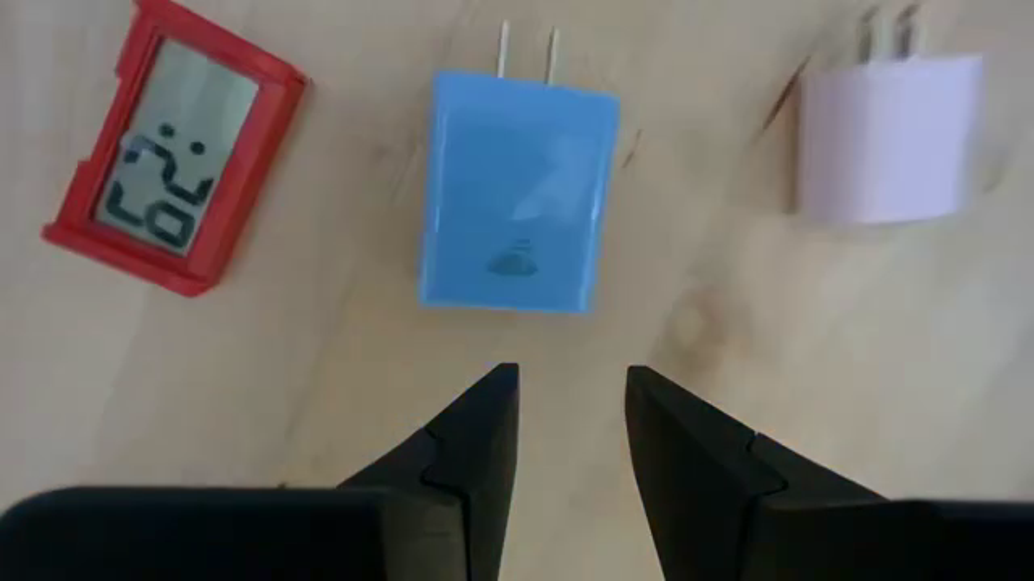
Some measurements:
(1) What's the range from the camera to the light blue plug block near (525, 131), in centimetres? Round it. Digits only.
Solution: 12
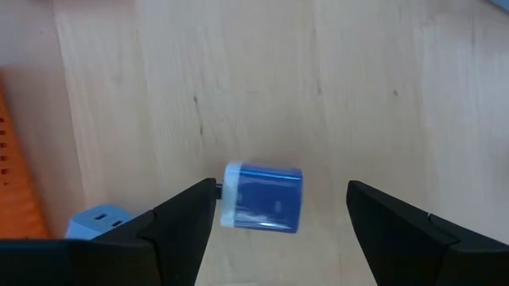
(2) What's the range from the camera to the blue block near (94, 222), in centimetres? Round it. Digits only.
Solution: 13
